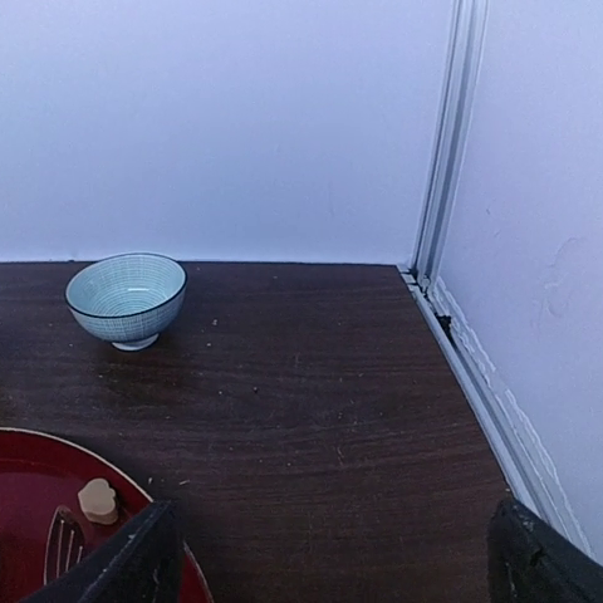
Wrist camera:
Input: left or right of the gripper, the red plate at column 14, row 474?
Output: I'm going with left.
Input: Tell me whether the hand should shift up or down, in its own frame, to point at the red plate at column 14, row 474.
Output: Go down.
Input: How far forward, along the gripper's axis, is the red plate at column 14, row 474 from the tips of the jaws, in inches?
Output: 3.6 in in the pointing direction.
